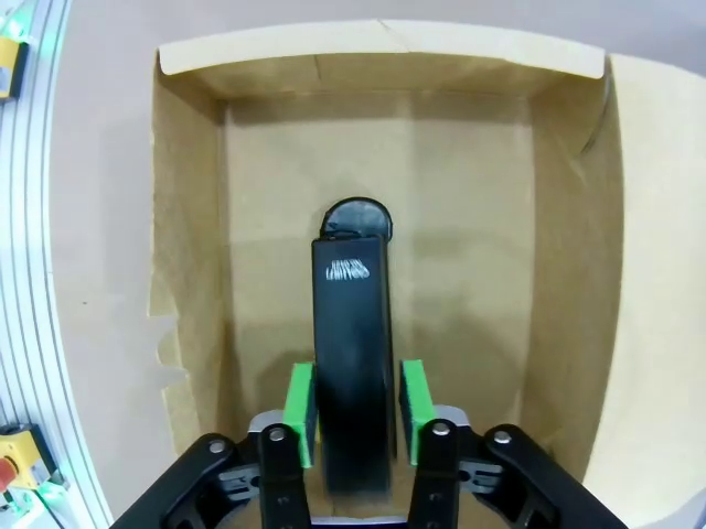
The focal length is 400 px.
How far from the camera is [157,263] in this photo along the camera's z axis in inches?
5.37

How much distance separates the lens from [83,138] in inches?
8.21

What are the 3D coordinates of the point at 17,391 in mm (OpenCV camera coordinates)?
(-443, 157, 374)

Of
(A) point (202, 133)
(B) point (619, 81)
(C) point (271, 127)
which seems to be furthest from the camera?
(C) point (271, 127)

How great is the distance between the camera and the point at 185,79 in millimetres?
145

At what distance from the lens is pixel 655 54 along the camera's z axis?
196 millimetres

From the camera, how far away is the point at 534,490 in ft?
0.26

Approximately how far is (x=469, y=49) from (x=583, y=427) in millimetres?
170

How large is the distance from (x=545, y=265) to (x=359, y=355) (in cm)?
12.6

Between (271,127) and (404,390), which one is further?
(271,127)

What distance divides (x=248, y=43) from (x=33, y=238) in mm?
400

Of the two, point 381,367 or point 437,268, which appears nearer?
point 381,367

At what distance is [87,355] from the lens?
0.23m

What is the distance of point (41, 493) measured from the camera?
376 millimetres

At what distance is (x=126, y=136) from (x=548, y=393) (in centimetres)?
29.1

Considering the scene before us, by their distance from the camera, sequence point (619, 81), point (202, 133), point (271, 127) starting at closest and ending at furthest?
point (619, 81) → point (202, 133) → point (271, 127)

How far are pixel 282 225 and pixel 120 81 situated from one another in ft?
0.48

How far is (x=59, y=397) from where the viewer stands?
0.37m

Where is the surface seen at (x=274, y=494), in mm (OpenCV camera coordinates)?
(-18, 50, 80)

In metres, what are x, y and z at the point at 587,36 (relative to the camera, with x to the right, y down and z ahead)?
(0.152, -0.154, 0.197)

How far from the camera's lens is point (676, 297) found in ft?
0.44

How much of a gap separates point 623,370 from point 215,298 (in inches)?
7.75

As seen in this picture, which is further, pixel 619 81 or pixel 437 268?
pixel 437 268
